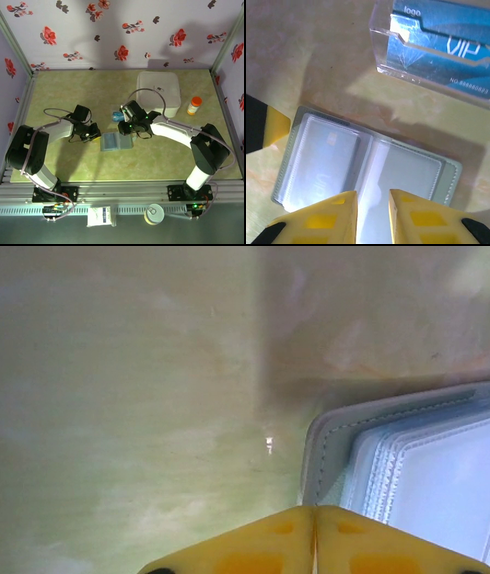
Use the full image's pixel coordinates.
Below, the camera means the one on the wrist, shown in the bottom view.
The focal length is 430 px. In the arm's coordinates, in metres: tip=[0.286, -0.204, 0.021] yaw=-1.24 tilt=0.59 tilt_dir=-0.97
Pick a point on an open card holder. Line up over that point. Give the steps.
Open card holder: at (486, 474)
Spot straight below the gripper: (311, 495)
Offset right in the picture ≈ 0.056 m
Offset up in the picture ≈ -0.012 m, after correcting for the viewing angle (in raw pixels, the point is above the landing spot)
Picture right, in the arm's axes = (cos(yaw), sin(yaw)) = (cos(-1.24), sin(-1.24)) = (0.325, -0.946)
Picture up, in the arm's axes = (-sin(yaw), cos(yaw)) = (0.946, 0.325)
Move = offset right · picture right + offset up · picture up = 0.056 · (0.325, -0.946) + (-0.012) · (0.946, 0.325) = (0.007, -0.057) m
Target = tip + move = (0.286, -0.204) + (0.007, -0.057) = (0.293, -0.261) m
Distance to move = √(0.007² + (-0.057)²) = 0.057 m
Lined up to begin with (within 0.02 m)? 0.057 ≥ 0.02, so no
